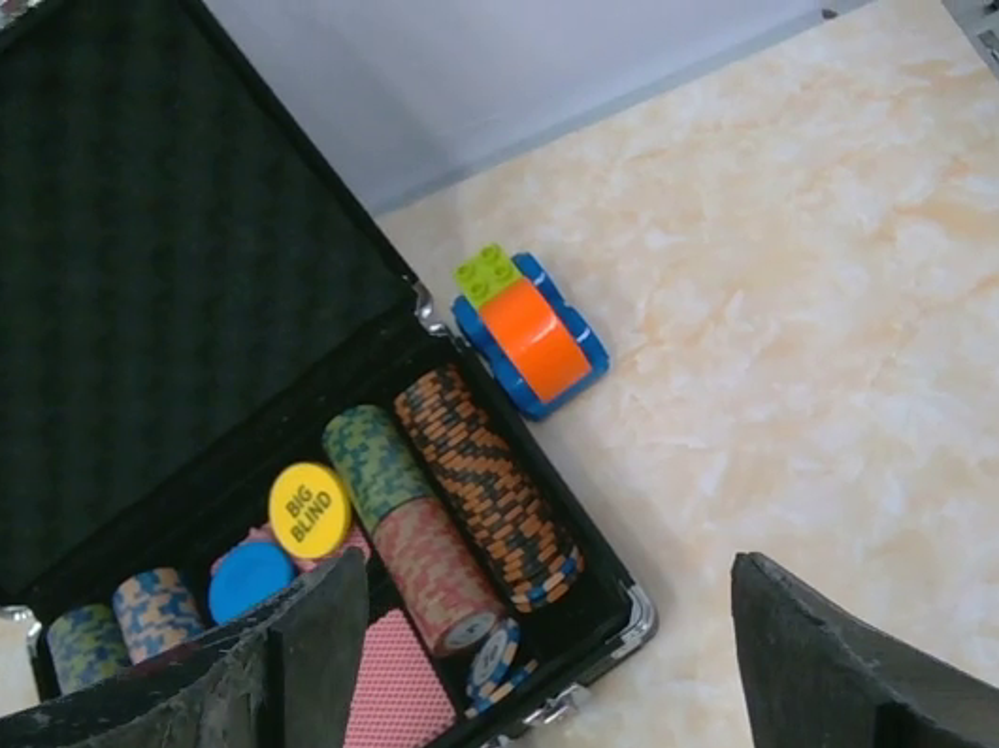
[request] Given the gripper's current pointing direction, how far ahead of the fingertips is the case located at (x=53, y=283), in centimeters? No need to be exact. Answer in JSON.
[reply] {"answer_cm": 23}
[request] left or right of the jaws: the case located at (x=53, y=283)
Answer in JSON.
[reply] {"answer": "left"}
